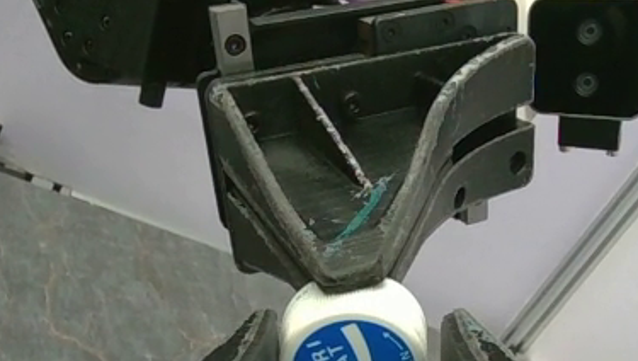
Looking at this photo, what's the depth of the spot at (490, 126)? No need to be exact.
Roughly 9 inches from the viewpoint.
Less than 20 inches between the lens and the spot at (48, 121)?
Nope.
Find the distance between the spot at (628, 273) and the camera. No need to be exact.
That's 36 inches.
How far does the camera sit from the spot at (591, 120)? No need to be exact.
Somewhere near 10 inches.
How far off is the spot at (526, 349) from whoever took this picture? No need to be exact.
40 inches, roughly.
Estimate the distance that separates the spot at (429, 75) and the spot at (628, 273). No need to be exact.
Just about 31 inches.
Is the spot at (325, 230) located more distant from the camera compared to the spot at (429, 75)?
Nope.
